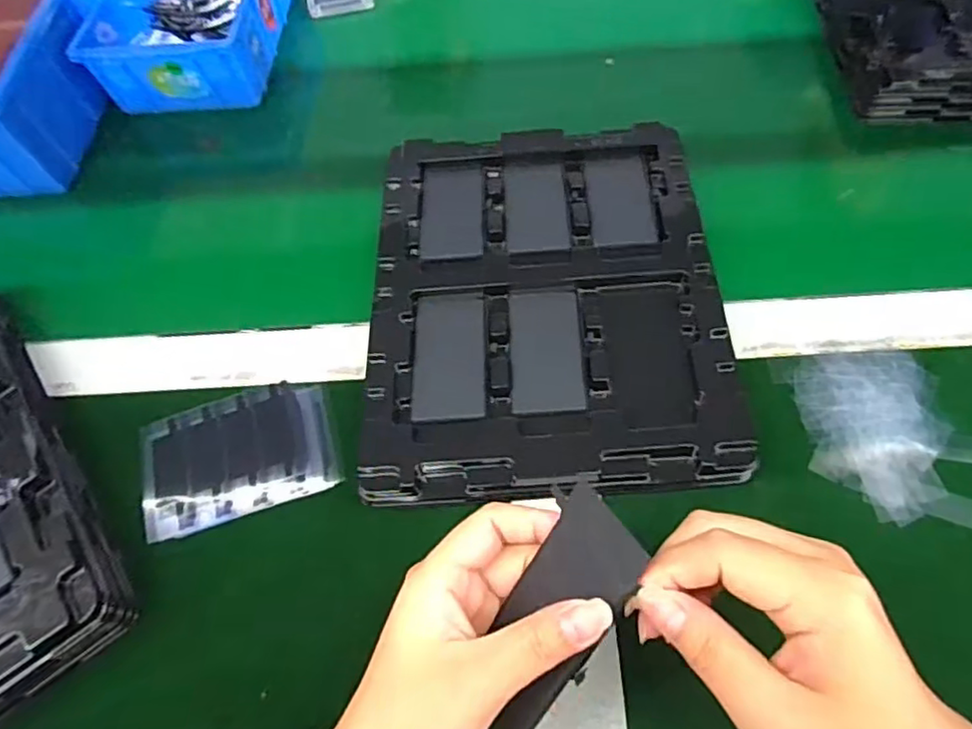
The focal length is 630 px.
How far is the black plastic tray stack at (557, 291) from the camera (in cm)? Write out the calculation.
Edge pixels: (358, 444), (758, 444)
Real size ≈ 26.2 cm
Size in pixels = 758 - 358 = 400 px
Depth = focal length · real size / size in pixels = 630 · 26.2 / 400 = 41.3 cm
